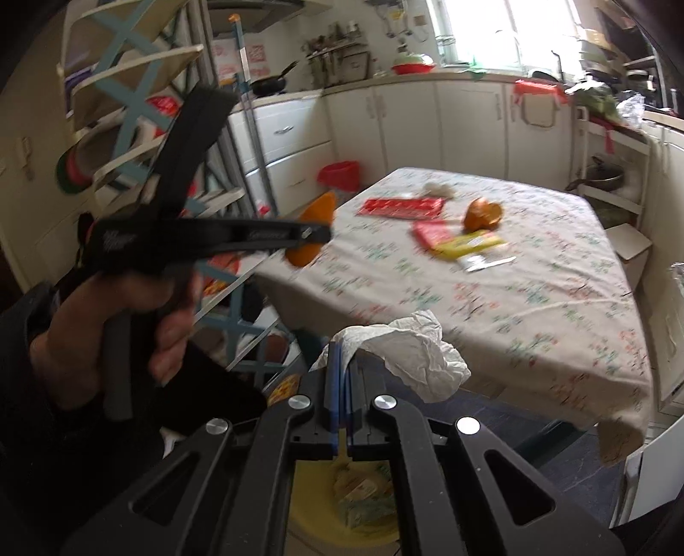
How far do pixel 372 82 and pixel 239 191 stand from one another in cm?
126.9

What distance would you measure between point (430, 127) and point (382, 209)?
44.26 inches

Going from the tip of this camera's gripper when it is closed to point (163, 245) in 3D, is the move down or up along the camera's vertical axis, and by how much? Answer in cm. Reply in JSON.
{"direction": "up", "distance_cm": 5.5}

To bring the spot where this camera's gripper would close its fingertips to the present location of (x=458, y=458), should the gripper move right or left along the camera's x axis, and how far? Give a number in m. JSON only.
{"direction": "right", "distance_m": 0.031}

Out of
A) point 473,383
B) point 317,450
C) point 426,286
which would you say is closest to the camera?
point 317,450

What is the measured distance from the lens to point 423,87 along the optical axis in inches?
41.09

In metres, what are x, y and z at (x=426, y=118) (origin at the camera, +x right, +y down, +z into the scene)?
(0.459, -0.912, 1.160)

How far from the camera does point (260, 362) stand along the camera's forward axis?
0.631 m

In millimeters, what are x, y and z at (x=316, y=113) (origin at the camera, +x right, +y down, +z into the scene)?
(-164, -1100, 1402)

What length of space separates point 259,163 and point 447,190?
0.624m

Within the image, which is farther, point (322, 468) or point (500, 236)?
point (322, 468)

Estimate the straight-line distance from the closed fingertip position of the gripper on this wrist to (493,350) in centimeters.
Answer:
13.8

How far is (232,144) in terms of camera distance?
1.952 ft

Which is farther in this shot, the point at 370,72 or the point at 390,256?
the point at 370,72

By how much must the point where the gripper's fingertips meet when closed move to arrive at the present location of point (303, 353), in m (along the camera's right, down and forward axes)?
(-0.069, 0.080, 0.320)

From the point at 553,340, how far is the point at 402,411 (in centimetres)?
19.4

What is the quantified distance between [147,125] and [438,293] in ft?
1.648

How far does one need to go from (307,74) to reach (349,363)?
7.810ft

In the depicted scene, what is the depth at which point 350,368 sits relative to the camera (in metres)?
0.103

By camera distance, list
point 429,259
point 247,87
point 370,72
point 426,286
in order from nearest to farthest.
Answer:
1. point 426,286
2. point 429,259
3. point 247,87
4. point 370,72

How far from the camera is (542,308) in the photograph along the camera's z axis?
20.4cm

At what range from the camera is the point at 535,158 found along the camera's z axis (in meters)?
0.925

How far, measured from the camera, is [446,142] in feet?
3.903

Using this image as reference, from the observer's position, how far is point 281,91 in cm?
136.1

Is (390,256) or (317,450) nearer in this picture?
(317,450)

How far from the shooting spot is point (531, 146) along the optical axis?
0.902 metres

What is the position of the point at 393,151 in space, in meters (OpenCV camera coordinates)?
(0.306, -0.813, 1.412)
